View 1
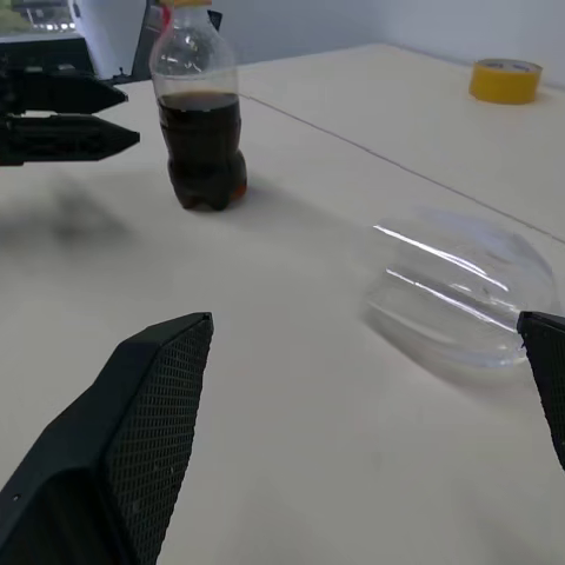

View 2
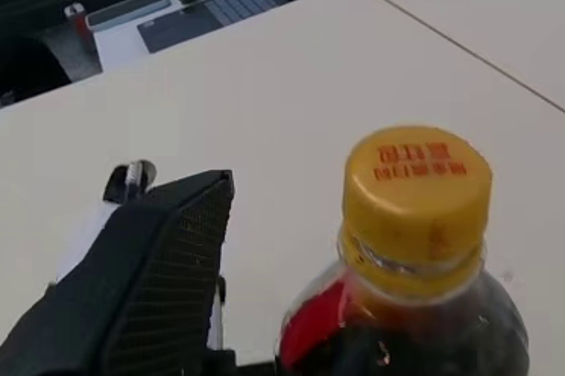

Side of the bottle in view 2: right.
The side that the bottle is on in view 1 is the left.
